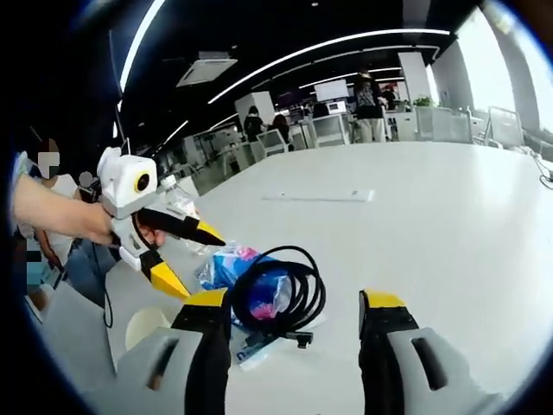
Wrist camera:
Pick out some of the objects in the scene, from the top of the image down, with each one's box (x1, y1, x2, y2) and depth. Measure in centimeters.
- white monitor: [315, 80, 348, 101]; 264.7 cm
- green potted plant: [413, 96, 433, 106]; 207.0 cm
- white monitor: [327, 101, 346, 115]; 288.8 cm
- white mesh chair: [312, 114, 350, 147]; 239.6 cm
- white mesh chair: [257, 130, 288, 156]; 294.4 cm
- clear plastic bag: [195, 242, 291, 325]; 17.7 cm
- coiled black cable: [230, 246, 326, 348]; 19.4 cm

